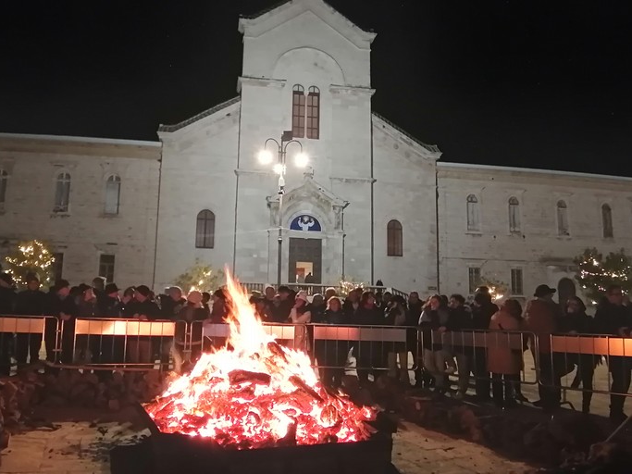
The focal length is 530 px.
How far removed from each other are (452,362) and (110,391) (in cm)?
654

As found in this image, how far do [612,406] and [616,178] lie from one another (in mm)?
30938

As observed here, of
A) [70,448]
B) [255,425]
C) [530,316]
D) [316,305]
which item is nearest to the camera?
[255,425]

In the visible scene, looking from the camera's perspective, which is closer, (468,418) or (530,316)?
(468,418)

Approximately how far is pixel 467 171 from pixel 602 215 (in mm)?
10228

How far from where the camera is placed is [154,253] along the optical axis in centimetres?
2737

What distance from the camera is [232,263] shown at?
27195mm

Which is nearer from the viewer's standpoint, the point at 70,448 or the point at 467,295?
the point at 70,448

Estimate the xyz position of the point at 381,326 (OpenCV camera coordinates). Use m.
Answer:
(1.30, 1.77, 10.48)

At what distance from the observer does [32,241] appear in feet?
85.5

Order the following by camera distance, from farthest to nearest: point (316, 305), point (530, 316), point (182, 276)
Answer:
point (182, 276) → point (316, 305) → point (530, 316)

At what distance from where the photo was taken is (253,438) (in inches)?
201

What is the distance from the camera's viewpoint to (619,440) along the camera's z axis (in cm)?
643

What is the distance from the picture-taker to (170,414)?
5.82 m

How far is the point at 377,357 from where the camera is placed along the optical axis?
35.7 feet

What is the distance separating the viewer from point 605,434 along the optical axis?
686 centimetres

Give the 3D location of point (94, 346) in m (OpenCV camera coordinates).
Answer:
(-4.31, 2.14, 10.17)

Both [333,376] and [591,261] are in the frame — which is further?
[591,261]

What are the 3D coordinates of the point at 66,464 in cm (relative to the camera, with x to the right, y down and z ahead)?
(-289, 263, 602)

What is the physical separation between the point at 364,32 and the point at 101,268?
19.6m

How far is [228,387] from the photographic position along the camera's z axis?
5.85 metres

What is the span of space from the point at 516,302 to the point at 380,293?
14800 mm

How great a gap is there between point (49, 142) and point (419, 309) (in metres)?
23.9
